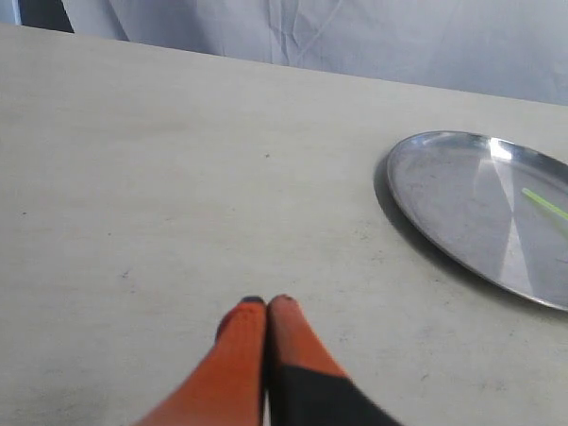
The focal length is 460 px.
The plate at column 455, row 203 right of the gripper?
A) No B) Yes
B
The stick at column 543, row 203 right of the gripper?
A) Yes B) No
A
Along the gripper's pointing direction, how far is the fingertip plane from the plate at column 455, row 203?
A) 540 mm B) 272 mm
B
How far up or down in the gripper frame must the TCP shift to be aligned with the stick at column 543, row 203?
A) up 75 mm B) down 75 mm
B
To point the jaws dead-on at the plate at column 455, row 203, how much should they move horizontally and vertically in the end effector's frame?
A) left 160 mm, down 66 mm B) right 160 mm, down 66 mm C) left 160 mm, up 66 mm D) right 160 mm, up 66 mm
B
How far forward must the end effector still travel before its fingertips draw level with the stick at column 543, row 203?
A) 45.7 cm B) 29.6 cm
B
